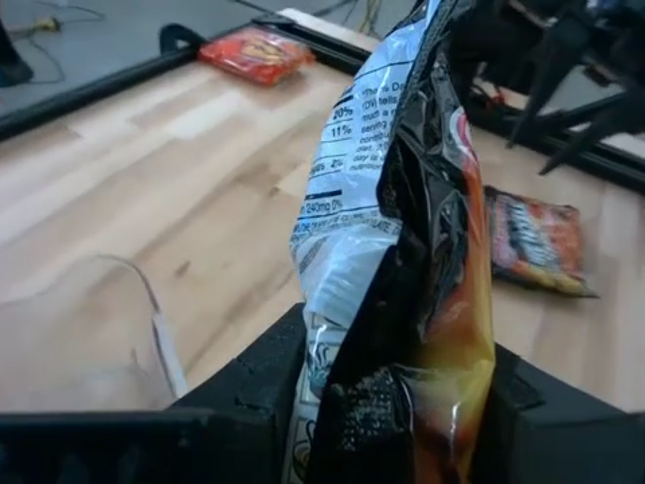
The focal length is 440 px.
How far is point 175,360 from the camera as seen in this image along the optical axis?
1.108ft

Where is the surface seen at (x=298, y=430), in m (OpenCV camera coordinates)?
(-0.004, 0.031, 0.070)

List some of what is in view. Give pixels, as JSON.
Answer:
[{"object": "dark packet", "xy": [382, 383]}]

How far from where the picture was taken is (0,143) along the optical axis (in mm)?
484

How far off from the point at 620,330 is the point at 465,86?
412mm

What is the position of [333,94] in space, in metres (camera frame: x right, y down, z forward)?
(0.018, -0.227, 0.673)

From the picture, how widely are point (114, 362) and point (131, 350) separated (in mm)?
14

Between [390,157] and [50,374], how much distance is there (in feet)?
1.097

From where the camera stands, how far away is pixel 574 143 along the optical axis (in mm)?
306

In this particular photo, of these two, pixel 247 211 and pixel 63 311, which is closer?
pixel 63 311

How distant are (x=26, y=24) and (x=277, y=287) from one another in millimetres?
3078

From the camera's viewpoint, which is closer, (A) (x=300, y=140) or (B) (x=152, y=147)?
(B) (x=152, y=147)

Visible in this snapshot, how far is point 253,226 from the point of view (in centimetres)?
45.2

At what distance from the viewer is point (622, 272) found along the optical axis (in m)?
0.485

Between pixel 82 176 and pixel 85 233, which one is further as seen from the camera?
pixel 82 176

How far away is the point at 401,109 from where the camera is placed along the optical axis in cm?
8.4

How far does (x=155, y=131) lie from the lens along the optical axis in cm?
54.1

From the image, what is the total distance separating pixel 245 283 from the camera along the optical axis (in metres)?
0.400
